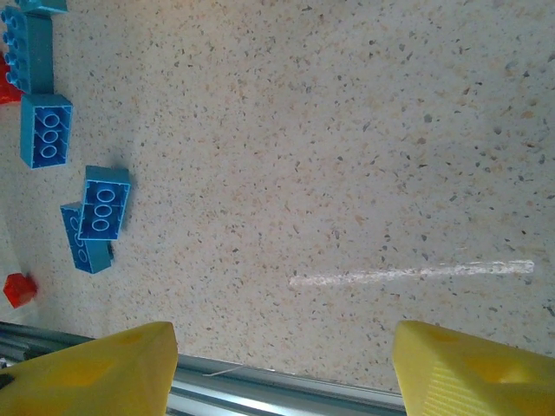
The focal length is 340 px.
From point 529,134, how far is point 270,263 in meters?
0.155

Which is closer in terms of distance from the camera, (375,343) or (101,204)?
(375,343)

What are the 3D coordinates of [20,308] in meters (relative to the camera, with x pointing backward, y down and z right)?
(-0.520, 0.151, -0.400)

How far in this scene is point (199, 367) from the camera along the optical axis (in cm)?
31.2

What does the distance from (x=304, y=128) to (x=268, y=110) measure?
2.5 cm

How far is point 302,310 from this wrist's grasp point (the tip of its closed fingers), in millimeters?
134

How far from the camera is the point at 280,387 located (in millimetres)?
266

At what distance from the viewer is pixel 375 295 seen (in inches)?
7.55

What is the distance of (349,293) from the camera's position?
0.658 ft

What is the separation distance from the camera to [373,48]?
0.515 feet

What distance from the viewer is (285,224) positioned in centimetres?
21.1

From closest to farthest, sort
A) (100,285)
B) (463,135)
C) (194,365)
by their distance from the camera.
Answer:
(463,135), (194,365), (100,285)

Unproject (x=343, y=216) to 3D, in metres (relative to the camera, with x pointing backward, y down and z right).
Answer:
(-0.189, 0.003, 0.036)

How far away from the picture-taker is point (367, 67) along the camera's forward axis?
161mm

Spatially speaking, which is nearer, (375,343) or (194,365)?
(375,343)

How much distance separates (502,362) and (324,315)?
15.1 centimetres

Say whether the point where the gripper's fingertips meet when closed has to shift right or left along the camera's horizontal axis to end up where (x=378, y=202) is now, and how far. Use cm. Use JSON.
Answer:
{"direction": "right", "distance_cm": 5.0}

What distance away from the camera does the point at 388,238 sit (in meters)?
0.179

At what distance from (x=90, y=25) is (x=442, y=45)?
25.0cm

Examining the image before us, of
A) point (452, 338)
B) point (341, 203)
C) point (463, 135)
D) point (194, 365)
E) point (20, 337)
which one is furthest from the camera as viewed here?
point (20, 337)

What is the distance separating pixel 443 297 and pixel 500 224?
46 millimetres

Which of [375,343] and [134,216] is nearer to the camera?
[375,343]

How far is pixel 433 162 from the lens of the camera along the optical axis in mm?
157

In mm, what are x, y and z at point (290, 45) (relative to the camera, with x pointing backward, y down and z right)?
(-177, -87, 6)

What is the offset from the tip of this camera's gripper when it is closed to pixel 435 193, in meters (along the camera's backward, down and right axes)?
(-0.067, -0.043, 0.073)

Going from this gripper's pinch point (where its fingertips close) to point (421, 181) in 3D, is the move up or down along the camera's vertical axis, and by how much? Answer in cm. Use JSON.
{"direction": "up", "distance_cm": 4.9}

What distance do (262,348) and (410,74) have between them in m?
0.206
